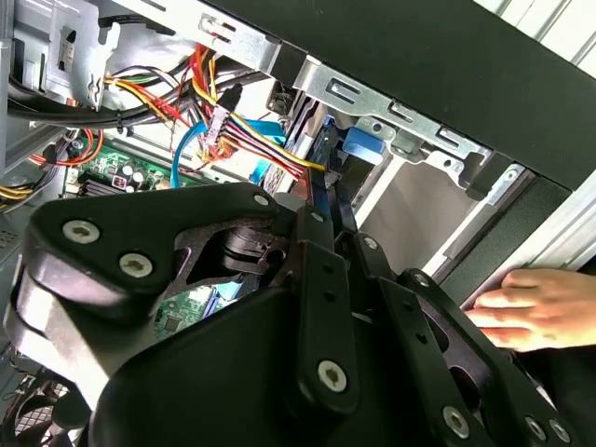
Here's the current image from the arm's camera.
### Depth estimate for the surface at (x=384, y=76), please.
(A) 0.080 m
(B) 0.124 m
B

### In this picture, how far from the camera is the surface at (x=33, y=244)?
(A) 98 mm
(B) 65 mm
B

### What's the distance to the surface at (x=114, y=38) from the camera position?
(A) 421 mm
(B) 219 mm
B

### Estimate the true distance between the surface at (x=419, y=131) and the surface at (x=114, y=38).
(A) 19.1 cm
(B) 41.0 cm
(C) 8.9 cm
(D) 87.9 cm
A

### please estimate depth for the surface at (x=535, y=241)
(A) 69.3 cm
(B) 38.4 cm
B

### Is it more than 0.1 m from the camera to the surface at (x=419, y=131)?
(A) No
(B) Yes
B

